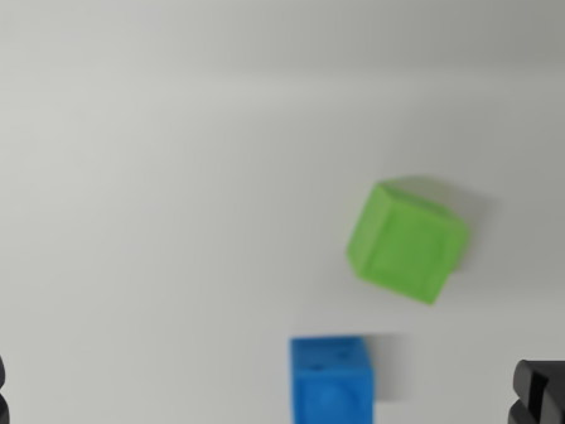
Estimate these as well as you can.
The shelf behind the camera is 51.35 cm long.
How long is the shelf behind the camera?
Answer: 51.35 cm
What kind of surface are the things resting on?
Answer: A plain, pale grey-white surface
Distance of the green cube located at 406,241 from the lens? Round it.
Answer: 41 centimetres
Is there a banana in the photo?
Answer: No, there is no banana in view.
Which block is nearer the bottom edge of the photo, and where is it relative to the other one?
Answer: The blue block is nearer the bottom edge, below and to the left of the green one.
